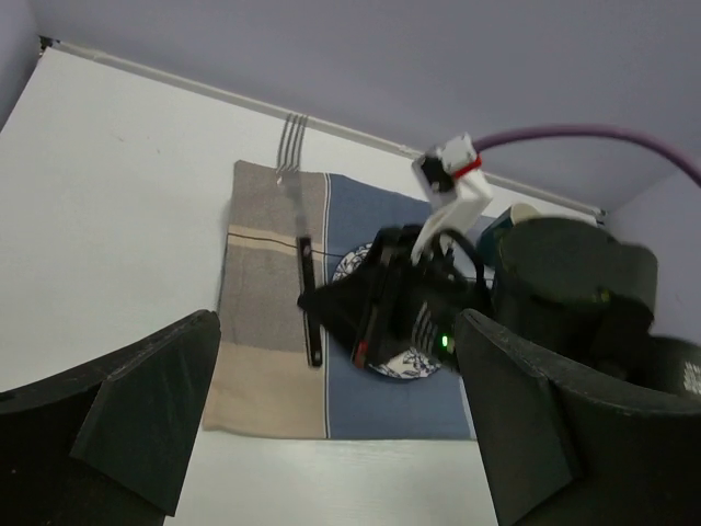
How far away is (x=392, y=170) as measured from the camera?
0.782m

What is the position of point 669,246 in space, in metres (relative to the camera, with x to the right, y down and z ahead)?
(0.651, -0.048, 0.873)

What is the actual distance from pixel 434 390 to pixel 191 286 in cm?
36.2

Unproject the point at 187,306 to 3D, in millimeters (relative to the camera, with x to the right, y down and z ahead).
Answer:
(-207, 46, 533)

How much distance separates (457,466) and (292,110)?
0.635m

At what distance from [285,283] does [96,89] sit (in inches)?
15.71

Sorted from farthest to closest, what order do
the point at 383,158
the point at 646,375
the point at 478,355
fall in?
the point at 383,158 → the point at 646,375 → the point at 478,355

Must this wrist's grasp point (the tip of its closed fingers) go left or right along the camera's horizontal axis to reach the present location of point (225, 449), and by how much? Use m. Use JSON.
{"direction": "left", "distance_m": 0.139}

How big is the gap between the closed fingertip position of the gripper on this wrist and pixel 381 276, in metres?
0.138

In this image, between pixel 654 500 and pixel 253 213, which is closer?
pixel 654 500

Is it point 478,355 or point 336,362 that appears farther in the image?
point 336,362

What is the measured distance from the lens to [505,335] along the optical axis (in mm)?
113

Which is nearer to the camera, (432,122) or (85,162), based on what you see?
(85,162)

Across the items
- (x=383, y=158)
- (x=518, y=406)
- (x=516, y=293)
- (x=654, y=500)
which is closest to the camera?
(x=654, y=500)

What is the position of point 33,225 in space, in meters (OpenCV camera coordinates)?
(-0.381, -0.052, 0.504)

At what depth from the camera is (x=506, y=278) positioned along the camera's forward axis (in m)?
0.194

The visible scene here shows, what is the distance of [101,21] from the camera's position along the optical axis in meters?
0.627

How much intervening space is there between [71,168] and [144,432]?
581 mm

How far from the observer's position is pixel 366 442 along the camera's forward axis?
1.787 feet

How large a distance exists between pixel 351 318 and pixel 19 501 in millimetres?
266

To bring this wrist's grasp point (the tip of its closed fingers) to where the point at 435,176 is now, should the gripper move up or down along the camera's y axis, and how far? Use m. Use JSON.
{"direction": "up", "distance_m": 0.073}

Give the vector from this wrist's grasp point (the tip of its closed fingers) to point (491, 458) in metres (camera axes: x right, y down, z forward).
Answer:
(0.043, 0.035, -0.034)

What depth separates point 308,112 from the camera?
771 mm

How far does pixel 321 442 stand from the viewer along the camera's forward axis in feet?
1.716

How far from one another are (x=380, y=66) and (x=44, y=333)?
594 millimetres

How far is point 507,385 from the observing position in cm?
10.2

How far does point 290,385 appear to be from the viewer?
537 mm
